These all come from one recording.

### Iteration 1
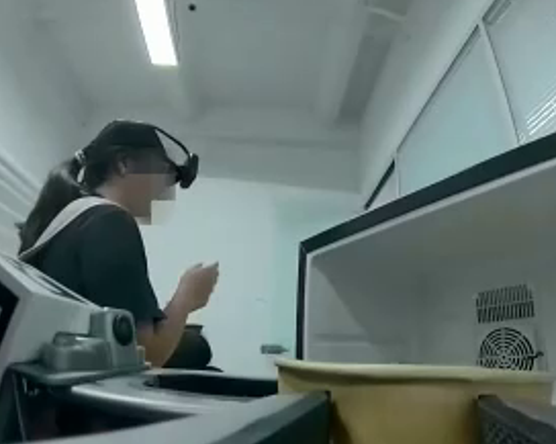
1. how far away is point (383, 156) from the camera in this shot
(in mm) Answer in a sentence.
It's about 2282 mm away.

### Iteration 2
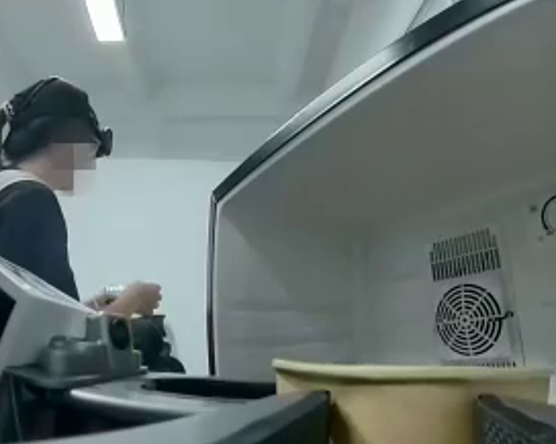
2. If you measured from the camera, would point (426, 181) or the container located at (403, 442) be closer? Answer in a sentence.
Pretty sure it's the container located at (403, 442).
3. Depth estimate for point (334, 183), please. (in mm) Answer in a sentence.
It's about 296 mm away.
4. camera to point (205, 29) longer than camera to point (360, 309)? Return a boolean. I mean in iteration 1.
True

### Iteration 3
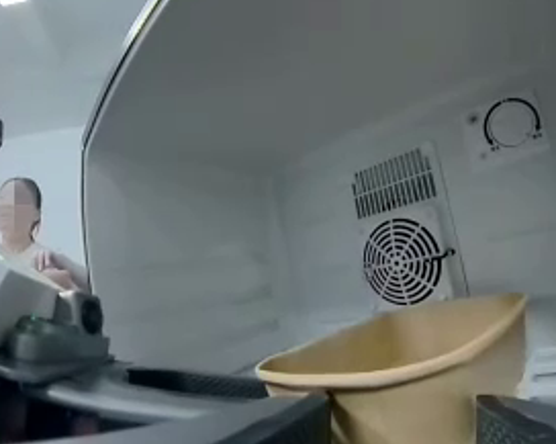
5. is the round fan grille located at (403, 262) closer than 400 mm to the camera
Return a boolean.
True

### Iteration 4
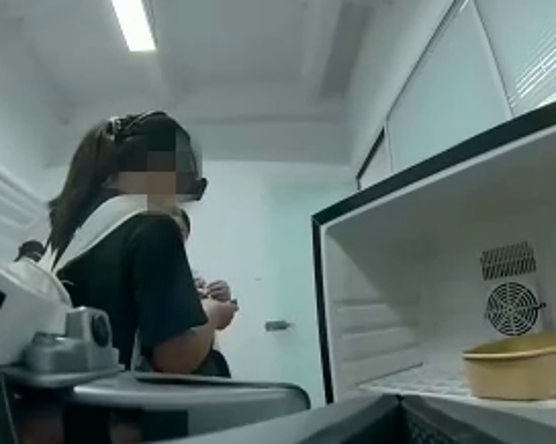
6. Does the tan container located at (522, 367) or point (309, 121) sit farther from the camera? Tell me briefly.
Probably point (309, 121).
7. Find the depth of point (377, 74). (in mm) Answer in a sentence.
Its depth is about 2145 mm.
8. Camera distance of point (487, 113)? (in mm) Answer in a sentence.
It's about 939 mm away.
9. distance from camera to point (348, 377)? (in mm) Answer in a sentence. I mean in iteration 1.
Point (348, 377) sits about 93 mm away.
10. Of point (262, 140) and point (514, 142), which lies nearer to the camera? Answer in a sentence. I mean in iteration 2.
Point (514, 142) is the nearer one.
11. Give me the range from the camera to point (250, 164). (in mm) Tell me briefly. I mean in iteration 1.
3153 mm or so.
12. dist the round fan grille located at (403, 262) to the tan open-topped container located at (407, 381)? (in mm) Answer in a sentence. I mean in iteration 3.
They're about 183 mm apart.
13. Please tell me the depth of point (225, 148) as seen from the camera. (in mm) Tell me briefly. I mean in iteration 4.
3100 mm or so.
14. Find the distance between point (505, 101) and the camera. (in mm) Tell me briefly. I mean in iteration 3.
Looks like 190 mm.
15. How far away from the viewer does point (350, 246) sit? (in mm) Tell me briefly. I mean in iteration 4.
Close to 455 mm.
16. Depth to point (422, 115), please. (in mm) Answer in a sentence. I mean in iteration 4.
The camera is 1494 mm from point (422, 115).
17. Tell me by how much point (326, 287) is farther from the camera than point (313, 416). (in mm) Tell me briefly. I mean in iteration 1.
About 337 mm.
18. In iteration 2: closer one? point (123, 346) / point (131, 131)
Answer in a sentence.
Point (123, 346) is closest.
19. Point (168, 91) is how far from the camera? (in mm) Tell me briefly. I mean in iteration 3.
Approximately 222 mm.
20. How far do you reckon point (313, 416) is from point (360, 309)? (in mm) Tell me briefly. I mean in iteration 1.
Just about 372 mm.
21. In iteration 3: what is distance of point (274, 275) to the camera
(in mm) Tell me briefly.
382 mm from the camera.
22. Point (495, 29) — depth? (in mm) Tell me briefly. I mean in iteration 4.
860 mm.
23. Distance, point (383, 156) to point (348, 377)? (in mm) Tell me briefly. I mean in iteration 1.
Somewhere around 2386 mm.
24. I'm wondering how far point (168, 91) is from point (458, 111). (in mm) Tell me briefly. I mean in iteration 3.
Straight line: 222 mm.
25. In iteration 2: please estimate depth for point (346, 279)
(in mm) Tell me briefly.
About 423 mm.
